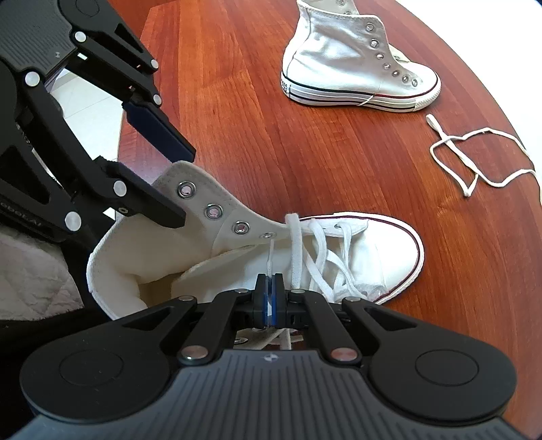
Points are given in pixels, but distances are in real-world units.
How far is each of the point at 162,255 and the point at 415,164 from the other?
28.8 centimetres

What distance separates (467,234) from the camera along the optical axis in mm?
238

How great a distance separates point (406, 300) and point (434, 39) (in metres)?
0.60

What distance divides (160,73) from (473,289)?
533mm

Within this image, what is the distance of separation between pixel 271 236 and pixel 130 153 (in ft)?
0.76

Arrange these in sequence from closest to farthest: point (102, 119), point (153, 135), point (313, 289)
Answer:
point (153, 135), point (313, 289), point (102, 119)

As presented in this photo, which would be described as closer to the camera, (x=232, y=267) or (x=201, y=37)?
(x=232, y=267)

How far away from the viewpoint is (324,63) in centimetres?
24.4

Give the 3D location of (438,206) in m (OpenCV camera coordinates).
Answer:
(0.201, -0.015, 0.250)

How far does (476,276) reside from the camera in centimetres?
22.1

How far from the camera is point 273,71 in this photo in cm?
31.8

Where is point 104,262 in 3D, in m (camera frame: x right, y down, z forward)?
(-0.087, 0.023, 0.112)

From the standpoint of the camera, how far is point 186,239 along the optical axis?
15.2 cm

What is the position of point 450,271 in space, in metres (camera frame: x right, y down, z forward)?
(0.204, 0.058, 0.225)

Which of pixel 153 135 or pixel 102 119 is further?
pixel 102 119

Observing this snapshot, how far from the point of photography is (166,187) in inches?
5.12

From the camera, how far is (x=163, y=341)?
0.06 metres

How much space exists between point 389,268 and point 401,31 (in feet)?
1.77

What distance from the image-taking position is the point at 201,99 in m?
0.30

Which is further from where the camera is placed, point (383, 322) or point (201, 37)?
point (201, 37)

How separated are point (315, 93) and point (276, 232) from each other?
202 millimetres

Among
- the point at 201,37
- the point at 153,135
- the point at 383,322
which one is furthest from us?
the point at 201,37

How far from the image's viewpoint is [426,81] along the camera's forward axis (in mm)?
270
